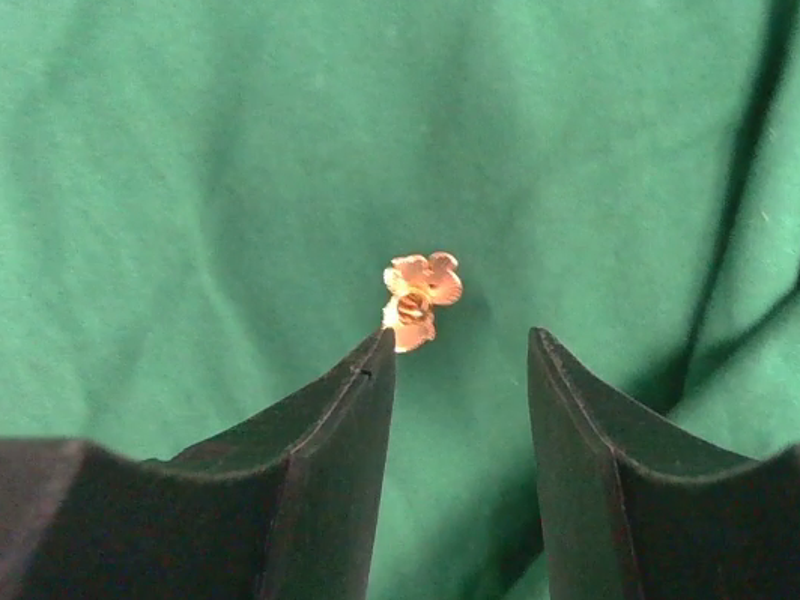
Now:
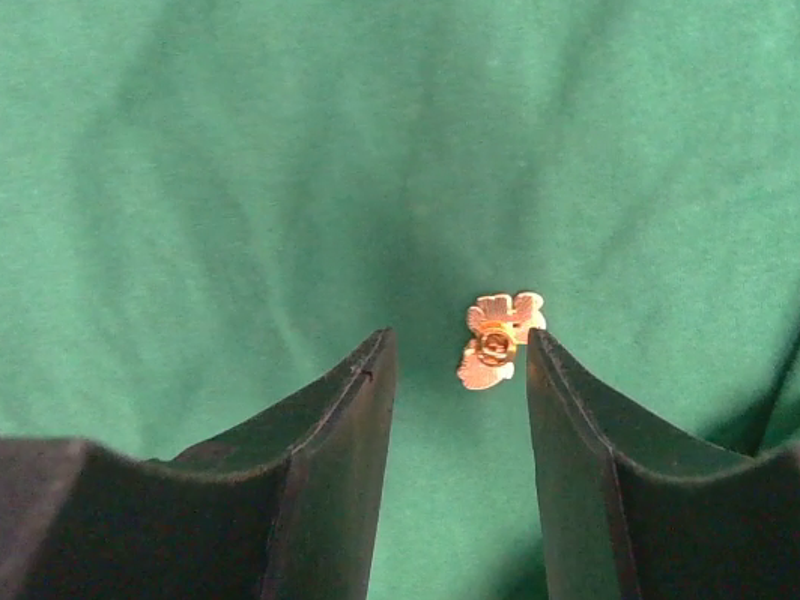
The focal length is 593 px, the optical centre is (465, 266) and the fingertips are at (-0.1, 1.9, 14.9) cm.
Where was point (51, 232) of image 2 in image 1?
out of view
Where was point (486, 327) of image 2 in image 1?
[404, 288]
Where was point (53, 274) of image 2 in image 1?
out of view
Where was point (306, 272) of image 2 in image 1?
[230, 238]
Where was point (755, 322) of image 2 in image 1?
[664, 276]
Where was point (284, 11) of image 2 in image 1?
out of view
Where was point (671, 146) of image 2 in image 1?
[565, 106]
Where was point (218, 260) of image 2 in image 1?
[149, 229]
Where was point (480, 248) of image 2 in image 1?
[391, 211]
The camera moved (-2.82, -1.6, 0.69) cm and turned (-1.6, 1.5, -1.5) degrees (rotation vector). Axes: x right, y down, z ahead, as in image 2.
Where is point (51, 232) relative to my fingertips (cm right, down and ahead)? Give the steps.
In image 1: out of view, so can't triangulate
Depth by eye ≈ 15.3 cm
Right of the camera = (x - centre x) · depth / focal length = (51 - 465) · 15.3 / 593 = -10.7 cm
Down from the camera = (y - centre y) · depth / focal length = (232 - 266) · 15.3 / 593 = -0.9 cm
From the fingertips = (right, down, depth) - fingertips = (-10.7, -0.9, 15.3) - (-0.1, 1.9, 14.9) = (-10.6, -2.8, 0.4) cm
Would the fingertips close on that exact spot? no
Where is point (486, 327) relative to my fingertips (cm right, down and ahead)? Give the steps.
In image 1: (404, 288)
Lens distortion: small
Without the rotation = (404, 288) rotated by (1.6, -1.5, 1.5) degrees = (388, 270)
Disparity in x = 388 - 486 = -98 px
Pixels from centre = 388 - 465 = -77 px
Depth = (focal length · move right - pixels from centre · move ahead) / disparity = (593 · (-2.82) - (-77) · 0.69) / (-98) = (-1672.26 - (-53.13)) / (-98) = -1619.13 / (-98) = 16.5 cm
Right of the camera = (x - centre x) · depth / focal length = (486 - 465) · 16.5 / 593 = 0.6 cm
Down from the camera = (y - centre y) · depth / focal length = (327 - 266) · 16.5 / 593 = 1.7 cm
From the fingertips = (right, down, depth) - fingertips = (0.6, 1.7, 16.5) - (-0.1, 1.9, 14.9) = (0.7, -0.2, 1.6) cm
Would the fingertips close on that exact spot? maybe
